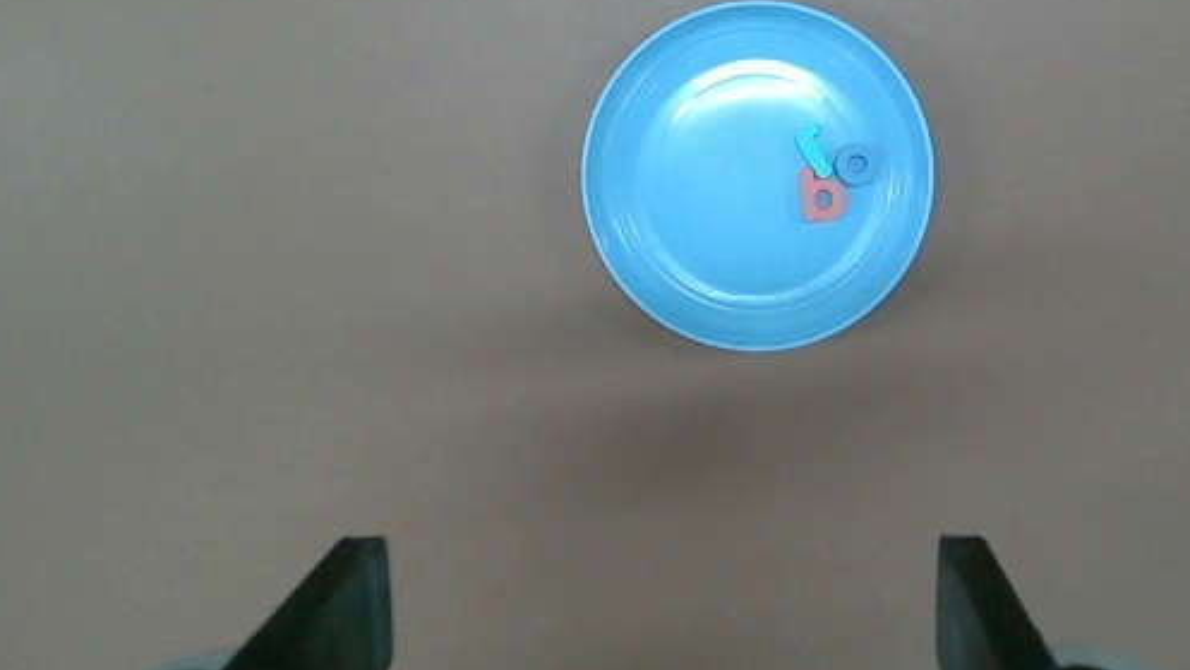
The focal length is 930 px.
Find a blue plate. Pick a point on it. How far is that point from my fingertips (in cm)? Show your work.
Where the fingertips would meet: at (666, 556), depth ≈ 16.4 cm
Blue plate: at (756, 145), depth ≈ 53.7 cm
Forward = object depth - fingertip depth = 53.7 - 16.4 = 37.3 cm
Right of the fingertips ≈ 2.9 cm
Down from the fingertips ≈ -9.7 cm
Straight-line distance = sqrt(forward^2 + right^2 + down^2) = sqrt(37.3^2 + 2.9^2 + (-9.7)^2) = 38.6 cm
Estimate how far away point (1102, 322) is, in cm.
55.5
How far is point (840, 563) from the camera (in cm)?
56.8
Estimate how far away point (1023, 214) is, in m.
0.548
